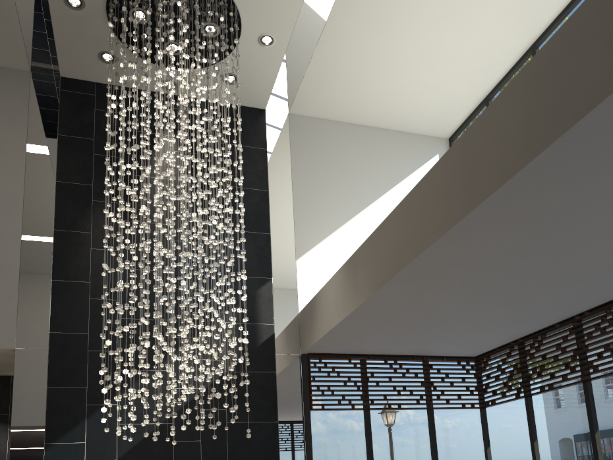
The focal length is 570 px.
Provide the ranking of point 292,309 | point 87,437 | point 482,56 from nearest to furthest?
1. point 87,437
2. point 292,309
3. point 482,56

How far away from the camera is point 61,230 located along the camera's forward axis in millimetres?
6211

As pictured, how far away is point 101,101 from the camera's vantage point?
7.01 metres

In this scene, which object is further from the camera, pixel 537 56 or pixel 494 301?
pixel 494 301

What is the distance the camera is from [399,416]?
6.39 meters

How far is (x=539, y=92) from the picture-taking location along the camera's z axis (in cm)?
297

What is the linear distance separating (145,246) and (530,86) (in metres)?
3.10

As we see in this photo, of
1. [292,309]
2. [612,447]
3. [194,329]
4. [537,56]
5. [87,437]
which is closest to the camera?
[537,56]

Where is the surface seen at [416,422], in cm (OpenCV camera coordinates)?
(131, 224, 641)

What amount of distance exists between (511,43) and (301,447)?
500 cm

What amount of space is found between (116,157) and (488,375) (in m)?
4.98

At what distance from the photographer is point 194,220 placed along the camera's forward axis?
5.41 meters

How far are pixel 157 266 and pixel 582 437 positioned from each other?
14.1 feet

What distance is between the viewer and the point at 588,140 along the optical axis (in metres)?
2.80

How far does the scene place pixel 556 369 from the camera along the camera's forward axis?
565cm

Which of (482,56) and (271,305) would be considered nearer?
(271,305)

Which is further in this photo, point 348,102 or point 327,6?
point 348,102

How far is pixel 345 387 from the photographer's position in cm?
629

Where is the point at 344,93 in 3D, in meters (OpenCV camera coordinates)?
(0.46, -1.59, 7.47)

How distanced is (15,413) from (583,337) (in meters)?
5.52

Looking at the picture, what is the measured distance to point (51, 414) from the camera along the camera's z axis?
535cm

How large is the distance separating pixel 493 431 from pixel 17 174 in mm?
6031

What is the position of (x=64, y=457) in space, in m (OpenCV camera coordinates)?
(-2.36, 2.16, 5.21)
